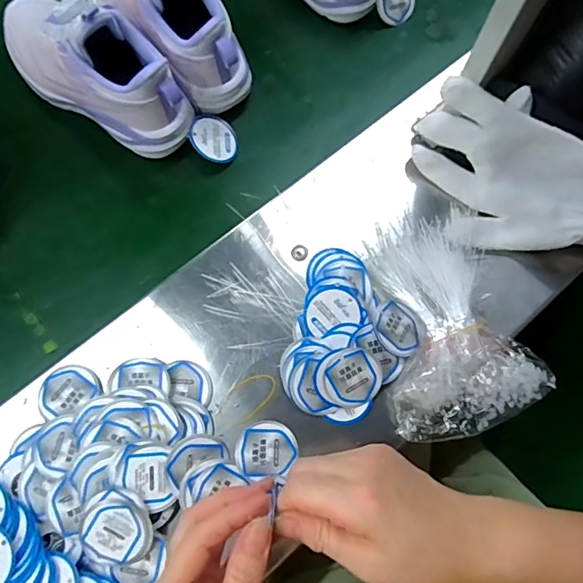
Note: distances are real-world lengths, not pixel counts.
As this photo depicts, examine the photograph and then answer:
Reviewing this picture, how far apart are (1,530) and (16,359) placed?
0.459ft

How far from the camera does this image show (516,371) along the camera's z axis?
38.2 cm

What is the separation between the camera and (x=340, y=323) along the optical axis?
39.9 cm

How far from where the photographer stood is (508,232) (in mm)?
431

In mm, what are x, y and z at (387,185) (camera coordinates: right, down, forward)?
(93, -101, 463)

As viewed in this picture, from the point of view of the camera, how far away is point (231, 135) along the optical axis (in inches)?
19.34

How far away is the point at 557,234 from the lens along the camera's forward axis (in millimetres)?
414

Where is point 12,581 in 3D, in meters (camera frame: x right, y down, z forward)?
(-0.196, 0.204, 0.343)

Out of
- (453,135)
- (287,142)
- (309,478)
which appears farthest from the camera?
(287,142)

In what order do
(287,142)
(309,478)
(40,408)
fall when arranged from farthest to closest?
(287,142) > (40,408) > (309,478)

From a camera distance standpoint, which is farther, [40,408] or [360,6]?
[360,6]

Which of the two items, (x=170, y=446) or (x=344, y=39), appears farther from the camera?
(x=344, y=39)

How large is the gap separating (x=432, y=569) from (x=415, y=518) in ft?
0.09

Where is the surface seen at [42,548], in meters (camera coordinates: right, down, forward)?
(-0.180, 0.187, 0.353)

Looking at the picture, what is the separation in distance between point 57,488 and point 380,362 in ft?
0.87

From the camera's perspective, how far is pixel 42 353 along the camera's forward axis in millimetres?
430

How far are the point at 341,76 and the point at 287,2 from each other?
0.11 m

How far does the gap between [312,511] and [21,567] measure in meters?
0.23

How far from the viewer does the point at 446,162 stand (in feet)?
1.48

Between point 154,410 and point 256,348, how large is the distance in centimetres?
9.5

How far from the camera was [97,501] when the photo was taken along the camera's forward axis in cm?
35.7

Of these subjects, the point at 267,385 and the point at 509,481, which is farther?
the point at 509,481

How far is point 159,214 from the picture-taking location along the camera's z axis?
1.554 feet
